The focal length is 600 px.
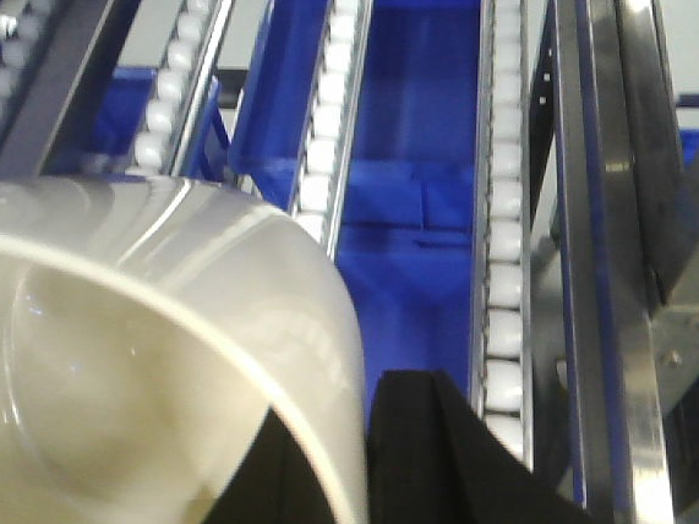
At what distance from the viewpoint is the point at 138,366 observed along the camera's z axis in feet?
0.508

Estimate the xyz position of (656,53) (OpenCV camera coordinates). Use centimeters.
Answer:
(24.6, -16.7, 48.5)

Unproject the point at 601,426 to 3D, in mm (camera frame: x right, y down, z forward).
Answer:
(155, 102, 378)

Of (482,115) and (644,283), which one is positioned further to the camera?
(482,115)

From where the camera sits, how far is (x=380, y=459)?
87mm

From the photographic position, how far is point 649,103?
45.8 cm

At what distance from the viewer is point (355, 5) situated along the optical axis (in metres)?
0.561

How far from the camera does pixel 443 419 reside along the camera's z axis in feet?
0.305

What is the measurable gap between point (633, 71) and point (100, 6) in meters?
0.477

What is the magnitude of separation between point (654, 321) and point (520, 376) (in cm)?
9.0

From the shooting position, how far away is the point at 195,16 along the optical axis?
58.5 centimetres

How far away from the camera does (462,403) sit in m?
0.098

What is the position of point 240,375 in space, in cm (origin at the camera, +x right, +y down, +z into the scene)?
(-2.7, 2.8, 15.2)

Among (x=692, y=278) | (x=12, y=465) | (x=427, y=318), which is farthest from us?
(x=427, y=318)

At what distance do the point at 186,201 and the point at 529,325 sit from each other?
1.084 feet

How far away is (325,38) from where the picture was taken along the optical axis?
0.549 metres

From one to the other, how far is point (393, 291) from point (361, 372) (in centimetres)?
79.4

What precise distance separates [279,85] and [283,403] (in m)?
0.847

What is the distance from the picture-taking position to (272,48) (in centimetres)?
91.6

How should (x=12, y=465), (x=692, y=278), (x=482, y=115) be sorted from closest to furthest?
(x=12, y=465)
(x=692, y=278)
(x=482, y=115)

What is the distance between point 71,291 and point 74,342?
1.2cm

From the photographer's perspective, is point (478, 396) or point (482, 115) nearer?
point (478, 396)
